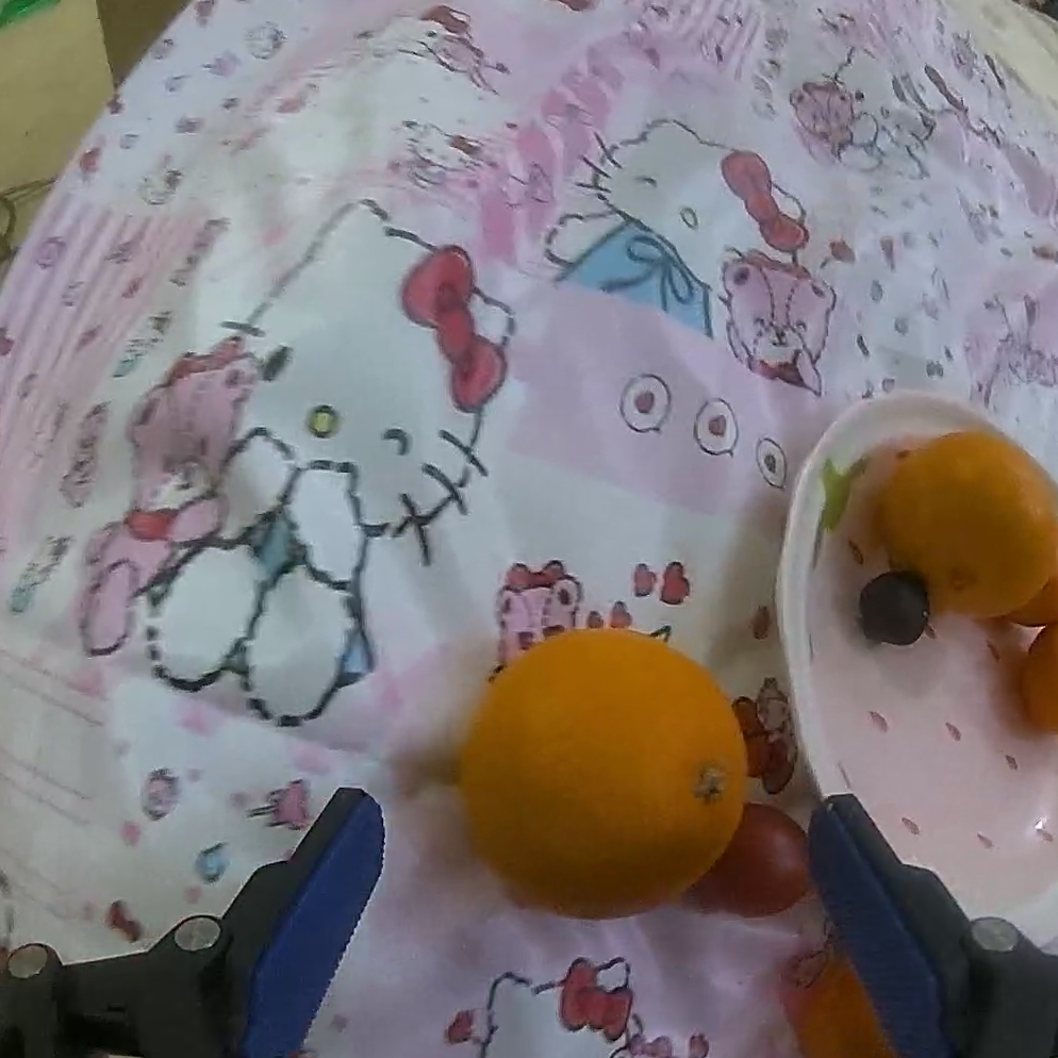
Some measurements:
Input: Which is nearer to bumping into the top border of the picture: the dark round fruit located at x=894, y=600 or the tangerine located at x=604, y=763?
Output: The dark round fruit.
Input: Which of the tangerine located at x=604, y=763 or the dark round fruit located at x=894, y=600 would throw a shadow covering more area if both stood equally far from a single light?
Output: The tangerine.
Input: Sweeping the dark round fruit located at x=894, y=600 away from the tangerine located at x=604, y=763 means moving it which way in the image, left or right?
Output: Right.
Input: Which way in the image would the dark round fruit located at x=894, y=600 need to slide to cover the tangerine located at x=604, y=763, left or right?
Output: Left.
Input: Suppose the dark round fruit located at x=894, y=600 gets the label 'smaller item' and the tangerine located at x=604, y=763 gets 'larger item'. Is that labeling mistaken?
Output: No.
